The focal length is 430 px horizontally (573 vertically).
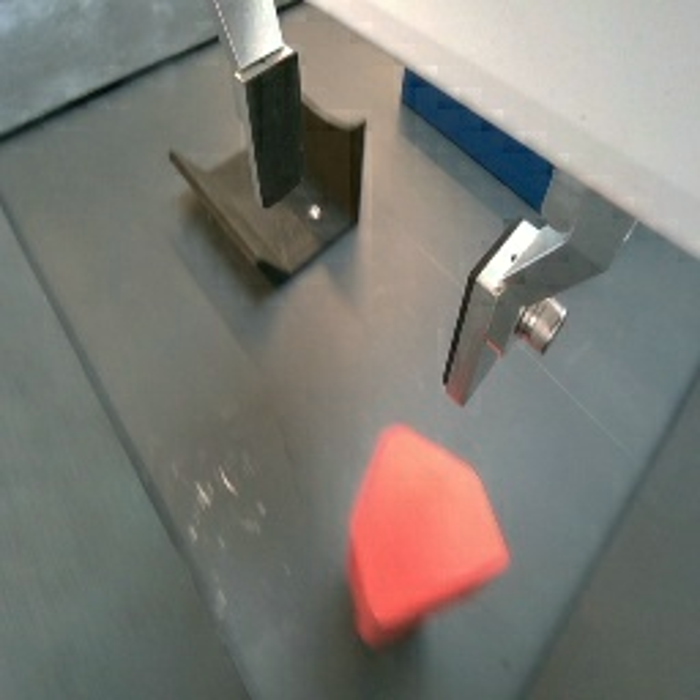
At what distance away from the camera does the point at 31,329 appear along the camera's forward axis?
280 mm

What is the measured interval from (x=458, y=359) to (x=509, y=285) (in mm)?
30

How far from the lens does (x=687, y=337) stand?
1.083ft

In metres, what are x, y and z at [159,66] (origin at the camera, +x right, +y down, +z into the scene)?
(-0.200, -0.234, 0.465)

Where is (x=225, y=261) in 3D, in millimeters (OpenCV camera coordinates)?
(-95, -54, 347)

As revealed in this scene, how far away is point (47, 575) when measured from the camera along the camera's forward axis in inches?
7.45

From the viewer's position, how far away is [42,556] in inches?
7.61

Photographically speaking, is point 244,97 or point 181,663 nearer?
point 244,97

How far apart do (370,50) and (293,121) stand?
40.0cm

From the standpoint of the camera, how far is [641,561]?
232 mm

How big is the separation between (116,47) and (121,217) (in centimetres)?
17.6

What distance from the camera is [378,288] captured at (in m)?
0.340

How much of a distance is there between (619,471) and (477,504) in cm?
17.8

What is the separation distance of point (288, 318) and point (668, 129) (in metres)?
0.281

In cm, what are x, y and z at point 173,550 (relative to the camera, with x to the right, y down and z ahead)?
(-9.4, 8.4, 23.6)

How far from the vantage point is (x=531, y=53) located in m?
0.065

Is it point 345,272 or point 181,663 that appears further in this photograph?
point 345,272

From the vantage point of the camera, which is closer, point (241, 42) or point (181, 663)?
point (241, 42)

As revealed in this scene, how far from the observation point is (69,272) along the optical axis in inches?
13.23

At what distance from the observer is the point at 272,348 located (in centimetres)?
31.2

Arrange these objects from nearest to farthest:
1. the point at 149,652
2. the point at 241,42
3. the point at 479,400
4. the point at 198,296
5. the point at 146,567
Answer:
the point at 241,42 < the point at 149,652 < the point at 146,567 < the point at 479,400 < the point at 198,296

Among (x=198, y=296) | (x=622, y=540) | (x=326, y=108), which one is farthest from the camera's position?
(x=326, y=108)

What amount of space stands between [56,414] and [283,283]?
0.544ft
